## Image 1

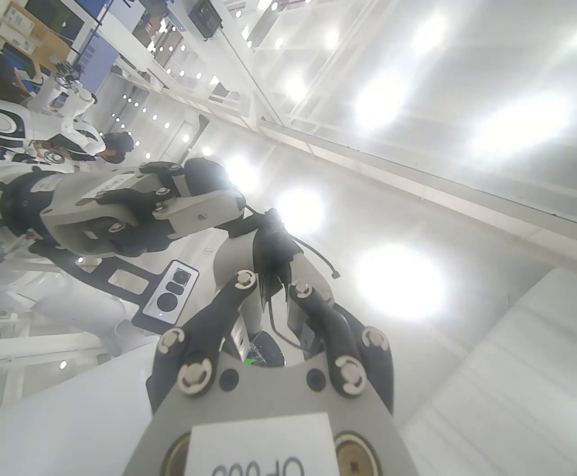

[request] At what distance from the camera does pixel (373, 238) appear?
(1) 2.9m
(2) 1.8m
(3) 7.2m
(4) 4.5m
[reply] (4) 4.5m
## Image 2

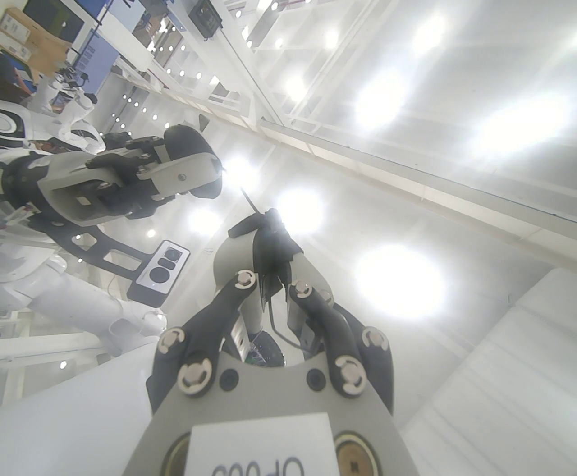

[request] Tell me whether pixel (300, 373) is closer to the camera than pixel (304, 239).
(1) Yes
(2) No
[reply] (1) Yes
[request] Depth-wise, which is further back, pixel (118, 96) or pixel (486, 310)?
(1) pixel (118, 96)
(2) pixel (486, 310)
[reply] (1) pixel (118, 96)
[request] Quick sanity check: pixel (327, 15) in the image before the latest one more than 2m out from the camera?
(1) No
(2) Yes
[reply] (2) Yes
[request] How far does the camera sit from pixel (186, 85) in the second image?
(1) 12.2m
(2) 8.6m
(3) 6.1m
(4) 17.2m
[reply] (3) 6.1m
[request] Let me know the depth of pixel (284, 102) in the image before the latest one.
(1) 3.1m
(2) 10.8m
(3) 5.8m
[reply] (3) 5.8m
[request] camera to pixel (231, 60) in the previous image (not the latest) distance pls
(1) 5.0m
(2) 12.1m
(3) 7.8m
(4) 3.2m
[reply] (1) 5.0m
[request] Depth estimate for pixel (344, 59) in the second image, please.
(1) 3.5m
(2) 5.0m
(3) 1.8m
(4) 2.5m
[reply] (2) 5.0m
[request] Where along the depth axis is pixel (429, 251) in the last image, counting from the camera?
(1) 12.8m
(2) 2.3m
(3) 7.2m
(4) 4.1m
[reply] (4) 4.1m
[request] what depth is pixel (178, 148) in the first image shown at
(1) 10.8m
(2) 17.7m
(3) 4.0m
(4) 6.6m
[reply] (4) 6.6m
